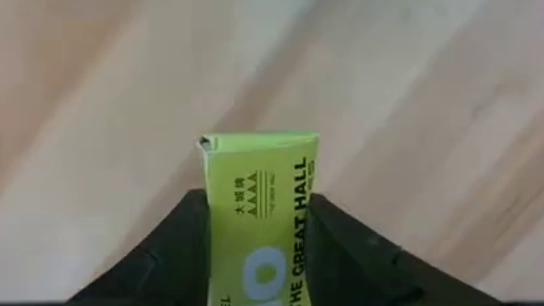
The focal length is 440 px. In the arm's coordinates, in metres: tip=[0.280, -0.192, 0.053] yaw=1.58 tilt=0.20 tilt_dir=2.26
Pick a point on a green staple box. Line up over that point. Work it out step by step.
Green staple box: pixel (260, 247)
Going straight down, the gripper lands at: (256, 213)
Error right in the image ≈ -0.002 m
Error up in the image ≈ -0.003 m
Image right, in the arm's axes = (cos(yaw), sin(yaw)) = (cos(1.58), sin(1.58)) = (-0.009, 1.000)
Image up, in the arm's axes = (-sin(yaw), cos(yaw)) = (-1.000, -0.009)
Move = error right * image right + error up * image up = -0.002 * (-0.009, 1.000) + (-0.003) * (-1.000, -0.009) = (0.003, -0.002) m
Goal = tip + move = (0.280, -0.192) + (0.003, -0.002) = (0.283, -0.194) m
Length of the move = sqrt(0.003^2 + (-0.002)^2) = 0.004 m
Lined up before moving (within 0.02 m)? 0.004 < 0.02, so yes
